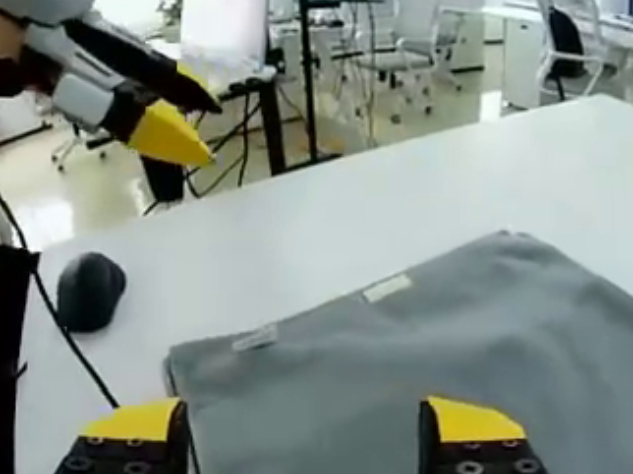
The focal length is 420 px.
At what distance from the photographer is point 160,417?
9.2cm

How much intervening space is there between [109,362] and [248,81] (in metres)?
0.381

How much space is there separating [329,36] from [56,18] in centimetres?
204.4

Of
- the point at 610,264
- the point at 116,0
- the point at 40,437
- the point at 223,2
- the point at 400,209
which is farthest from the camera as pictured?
the point at 116,0

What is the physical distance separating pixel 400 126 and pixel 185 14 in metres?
2.247

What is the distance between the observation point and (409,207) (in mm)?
450

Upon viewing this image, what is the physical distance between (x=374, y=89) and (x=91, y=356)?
10.153 feet

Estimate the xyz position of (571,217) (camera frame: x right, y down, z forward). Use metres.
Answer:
(0.289, -0.020, 0.410)

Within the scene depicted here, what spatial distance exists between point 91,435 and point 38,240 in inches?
92.58

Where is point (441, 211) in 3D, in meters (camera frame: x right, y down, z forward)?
(0.136, -0.027, 0.439)

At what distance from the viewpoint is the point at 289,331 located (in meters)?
0.314

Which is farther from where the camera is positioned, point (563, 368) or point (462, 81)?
point (462, 81)

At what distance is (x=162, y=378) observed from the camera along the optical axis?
0.280m

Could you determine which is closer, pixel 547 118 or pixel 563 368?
pixel 563 368

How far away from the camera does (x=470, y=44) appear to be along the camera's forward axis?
3.552 meters

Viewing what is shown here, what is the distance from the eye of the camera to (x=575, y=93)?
72.76 inches

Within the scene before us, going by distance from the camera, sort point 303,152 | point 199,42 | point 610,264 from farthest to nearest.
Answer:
point 303,152, point 199,42, point 610,264

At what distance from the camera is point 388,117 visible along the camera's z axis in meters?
2.961

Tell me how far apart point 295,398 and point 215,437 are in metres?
0.059

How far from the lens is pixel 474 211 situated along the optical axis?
43.4 centimetres

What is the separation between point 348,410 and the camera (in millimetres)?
251

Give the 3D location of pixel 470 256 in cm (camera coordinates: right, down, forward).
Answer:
(14.3, 1.9, 37.0)

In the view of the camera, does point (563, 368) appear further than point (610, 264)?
No
